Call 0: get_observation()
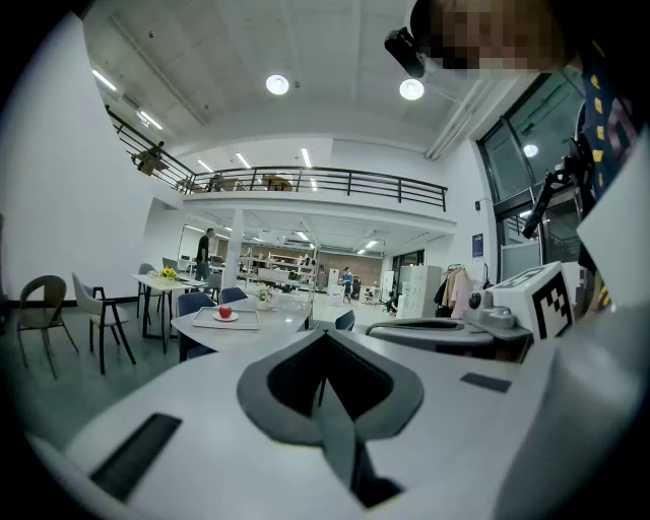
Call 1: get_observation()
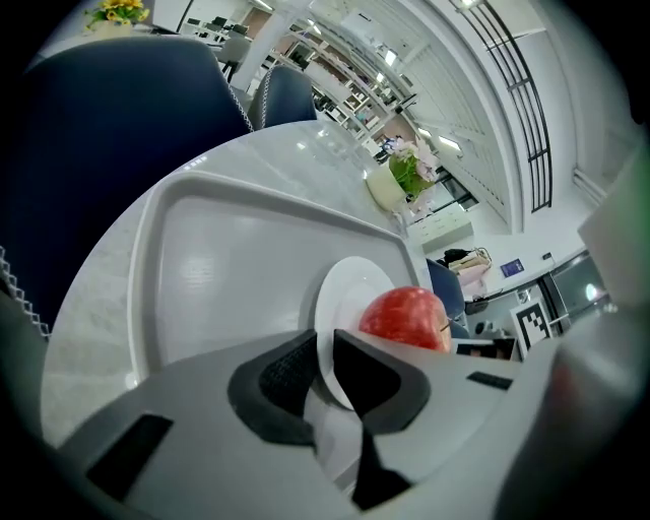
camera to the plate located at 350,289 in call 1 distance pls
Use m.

0.15 meters

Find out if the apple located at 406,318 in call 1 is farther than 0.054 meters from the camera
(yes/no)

yes

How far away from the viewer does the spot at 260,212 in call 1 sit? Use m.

0.13 meters

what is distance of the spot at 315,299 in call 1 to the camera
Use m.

0.13 meters

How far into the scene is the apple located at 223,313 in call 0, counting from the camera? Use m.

0.79 meters

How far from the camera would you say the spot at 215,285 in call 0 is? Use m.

2.09 meters

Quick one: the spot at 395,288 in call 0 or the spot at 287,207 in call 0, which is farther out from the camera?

the spot at 395,288 in call 0

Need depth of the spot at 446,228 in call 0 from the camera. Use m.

3.14 meters

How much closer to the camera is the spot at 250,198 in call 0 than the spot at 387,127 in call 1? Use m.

0.70 meters

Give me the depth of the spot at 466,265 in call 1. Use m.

2.27 meters

